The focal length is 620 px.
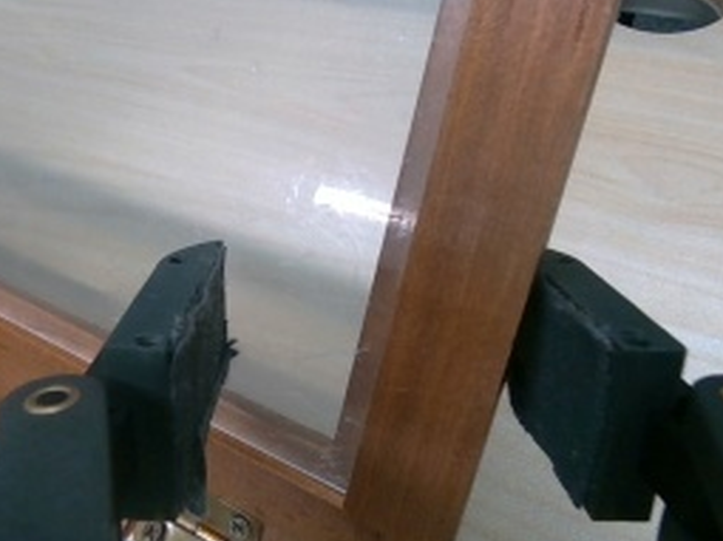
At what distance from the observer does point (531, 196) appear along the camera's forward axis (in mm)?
83

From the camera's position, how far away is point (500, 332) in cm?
8.3

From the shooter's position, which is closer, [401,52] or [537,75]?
[537,75]

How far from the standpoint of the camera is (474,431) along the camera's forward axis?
8.5 centimetres

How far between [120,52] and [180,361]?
0.24 metres

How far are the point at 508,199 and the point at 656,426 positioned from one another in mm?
32

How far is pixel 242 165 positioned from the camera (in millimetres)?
224

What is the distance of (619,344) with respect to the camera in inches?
2.86

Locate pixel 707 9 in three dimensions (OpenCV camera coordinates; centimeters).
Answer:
(12.6, -9.5, 23.1)

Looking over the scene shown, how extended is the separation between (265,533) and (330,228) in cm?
12.3

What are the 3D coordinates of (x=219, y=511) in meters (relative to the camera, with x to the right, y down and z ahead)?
(-0.023, 0.039, 0.099)

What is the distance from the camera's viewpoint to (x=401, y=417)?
8.7 centimetres

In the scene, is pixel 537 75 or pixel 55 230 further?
pixel 55 230

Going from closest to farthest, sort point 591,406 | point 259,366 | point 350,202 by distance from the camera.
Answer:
point 591,406
point 259,366
point 350,202

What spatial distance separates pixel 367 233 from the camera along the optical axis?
202 mm

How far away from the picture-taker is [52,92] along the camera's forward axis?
26.1 cm

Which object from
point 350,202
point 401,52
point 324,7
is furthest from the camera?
point 324,7

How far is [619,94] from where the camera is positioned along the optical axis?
0.22 m

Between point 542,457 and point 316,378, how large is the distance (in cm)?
6.4

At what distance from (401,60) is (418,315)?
0.580ft

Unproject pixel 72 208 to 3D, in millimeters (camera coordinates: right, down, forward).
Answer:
(-110, -24, 224)

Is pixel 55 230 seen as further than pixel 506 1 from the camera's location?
Yes
